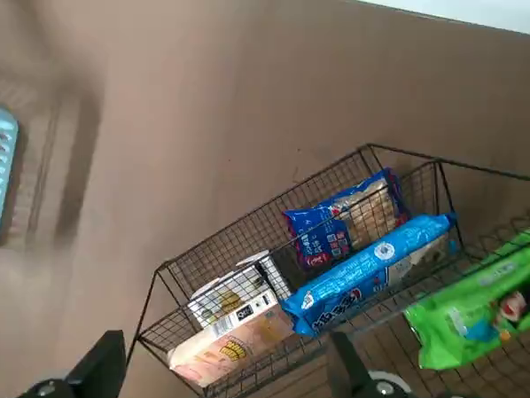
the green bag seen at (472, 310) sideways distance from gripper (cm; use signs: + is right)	15.1
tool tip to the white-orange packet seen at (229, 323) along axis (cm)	25.2
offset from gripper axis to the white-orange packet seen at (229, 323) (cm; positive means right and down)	(-1.5, 10.9)
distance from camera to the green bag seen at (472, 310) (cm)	21.5
